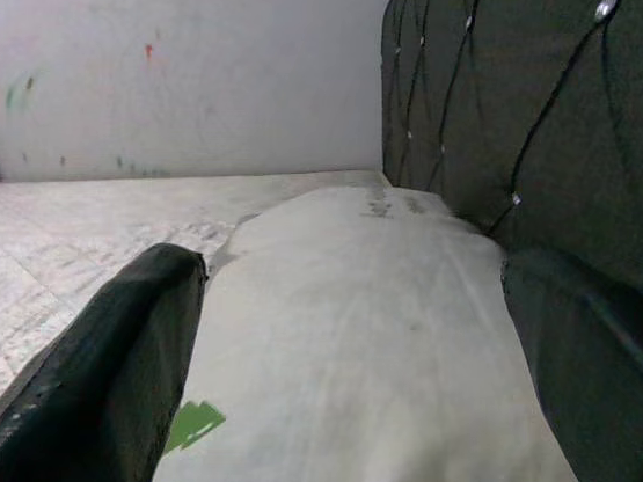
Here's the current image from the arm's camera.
**Question:** Estimate depth: the surface at (484, 46). (in inches) Format: JSON
**Answer:** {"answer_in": 20.7}

**Question:** Could you estimate how far the surface at (508, 194) is from the camera, in inches? Format: JSON
**Answer:** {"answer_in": 18.7}

**Question:** Taking the surface at (505, 429) as the reference, how far behind it is the pillow at (353, 343) in depth, in inches? Format: JSON
**Answer:** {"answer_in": 2.3}

**Question:** What is the distance between the pillow at (353, 343) and the surface at (593, 7), measured point to point, in inches? Format: JSON
**Answer:** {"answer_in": 11.1}

